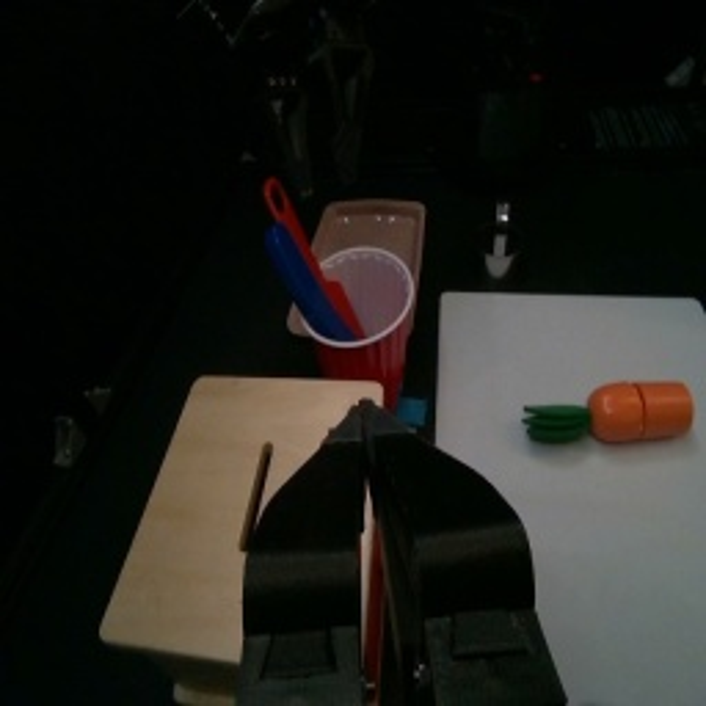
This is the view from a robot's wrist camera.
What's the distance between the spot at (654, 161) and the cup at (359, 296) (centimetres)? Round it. 47 centimetres.
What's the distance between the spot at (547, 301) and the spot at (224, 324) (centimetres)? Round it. 37 centimetres.
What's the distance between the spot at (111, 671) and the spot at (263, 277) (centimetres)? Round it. 36 centimetres.
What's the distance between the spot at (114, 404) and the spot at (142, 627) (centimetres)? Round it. 28 centimetres.
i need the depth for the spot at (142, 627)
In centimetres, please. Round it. 23 centimetres.
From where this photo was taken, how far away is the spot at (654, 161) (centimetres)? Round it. 60 centimetres.
